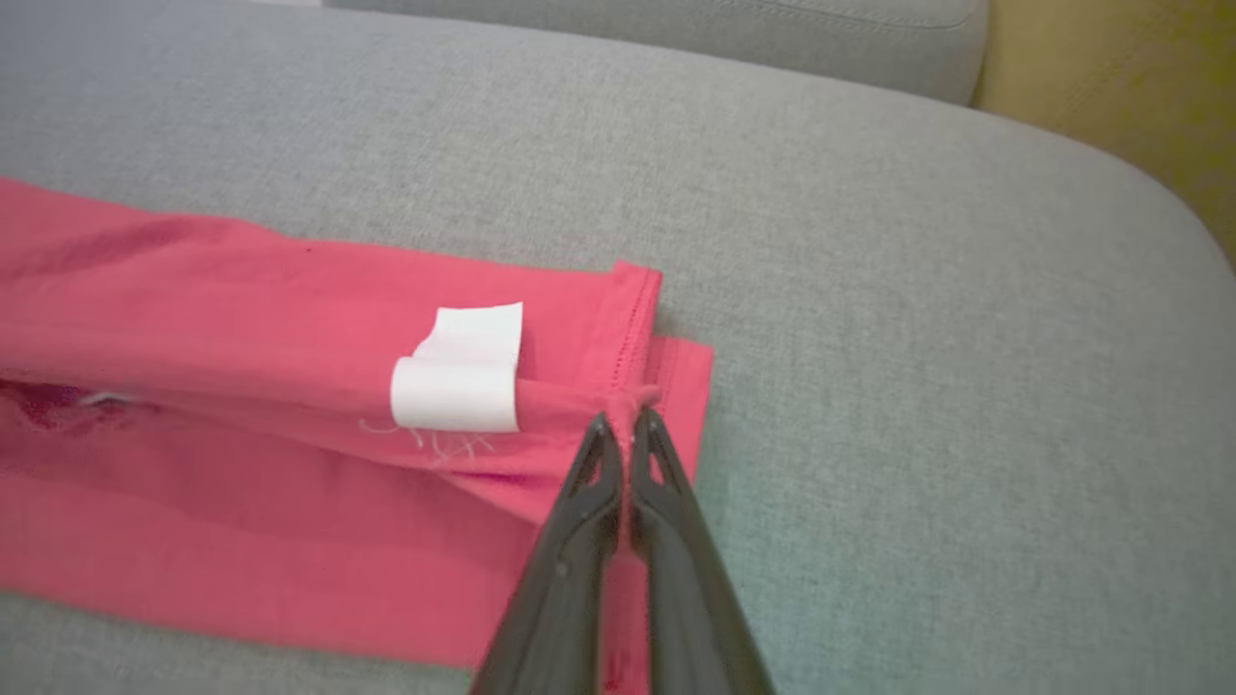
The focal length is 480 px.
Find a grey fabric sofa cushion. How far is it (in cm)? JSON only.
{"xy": [954, 291], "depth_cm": 19.6}
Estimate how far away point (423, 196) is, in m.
0.198
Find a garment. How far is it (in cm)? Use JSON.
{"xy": [229, 508], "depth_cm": 14.4}
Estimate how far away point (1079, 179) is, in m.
0.240
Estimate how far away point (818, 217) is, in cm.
20.6
